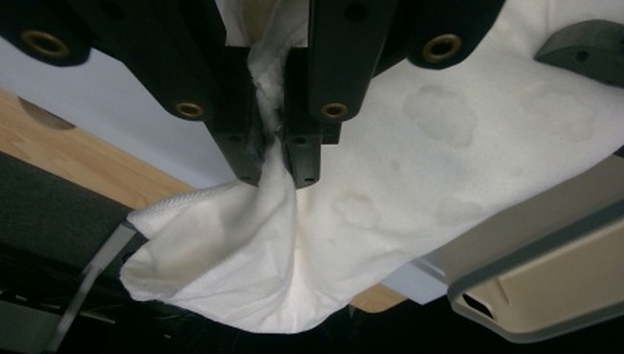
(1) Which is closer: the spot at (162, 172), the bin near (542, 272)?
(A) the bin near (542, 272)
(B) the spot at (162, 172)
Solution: B
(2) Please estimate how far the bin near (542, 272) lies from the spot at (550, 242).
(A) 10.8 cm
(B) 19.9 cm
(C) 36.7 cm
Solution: B
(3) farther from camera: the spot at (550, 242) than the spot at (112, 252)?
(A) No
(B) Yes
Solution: A
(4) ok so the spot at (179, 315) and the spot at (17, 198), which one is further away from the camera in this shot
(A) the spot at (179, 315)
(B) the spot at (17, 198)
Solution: A
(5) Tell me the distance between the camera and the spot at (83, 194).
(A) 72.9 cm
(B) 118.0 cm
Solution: B
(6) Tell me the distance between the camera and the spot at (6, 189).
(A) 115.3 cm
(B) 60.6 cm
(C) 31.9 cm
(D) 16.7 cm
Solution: A
